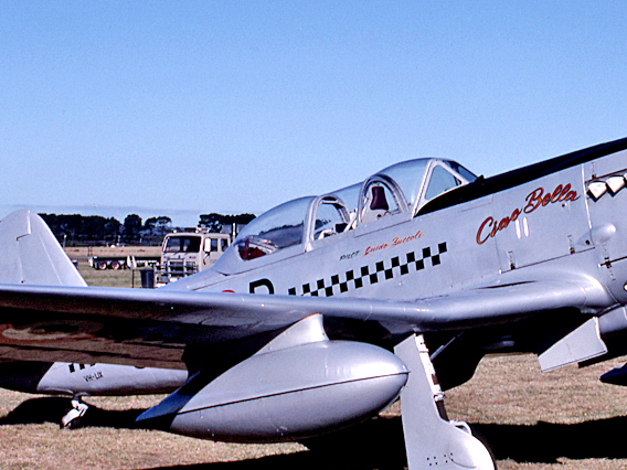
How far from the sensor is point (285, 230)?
9.27 m

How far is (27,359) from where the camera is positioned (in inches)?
285

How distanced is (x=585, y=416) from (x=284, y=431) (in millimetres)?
6020

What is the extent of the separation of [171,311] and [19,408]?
6.60m

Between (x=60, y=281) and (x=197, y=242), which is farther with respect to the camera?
(x=197, y=242)

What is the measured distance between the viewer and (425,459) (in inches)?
278

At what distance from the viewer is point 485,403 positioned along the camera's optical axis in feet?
41.3

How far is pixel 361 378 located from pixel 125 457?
12.2 feet

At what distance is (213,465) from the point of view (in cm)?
892

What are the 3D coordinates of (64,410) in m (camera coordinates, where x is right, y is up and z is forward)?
(-3.19, -2.27, 11.98)

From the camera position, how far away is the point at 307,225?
9010mm

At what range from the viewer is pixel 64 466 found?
876 cm

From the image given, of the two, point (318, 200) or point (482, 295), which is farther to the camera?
point (318, 200)

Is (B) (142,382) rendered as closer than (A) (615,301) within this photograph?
No

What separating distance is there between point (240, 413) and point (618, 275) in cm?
324

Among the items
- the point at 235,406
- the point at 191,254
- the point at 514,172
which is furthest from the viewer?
the point at 191,254

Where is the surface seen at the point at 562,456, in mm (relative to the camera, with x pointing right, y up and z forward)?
(2433, -2165, 8822)

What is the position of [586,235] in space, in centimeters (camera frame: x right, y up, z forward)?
(226, 0, 751)

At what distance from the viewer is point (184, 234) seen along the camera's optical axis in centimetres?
4633

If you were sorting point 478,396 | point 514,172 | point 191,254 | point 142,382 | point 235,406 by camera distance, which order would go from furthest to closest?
point 191,254 > point 478,396 > point 142,382 > point 514,172 > point 235,406

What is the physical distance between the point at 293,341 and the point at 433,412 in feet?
4.05

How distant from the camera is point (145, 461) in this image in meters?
9.03

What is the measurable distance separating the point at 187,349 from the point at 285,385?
1037 millimetres
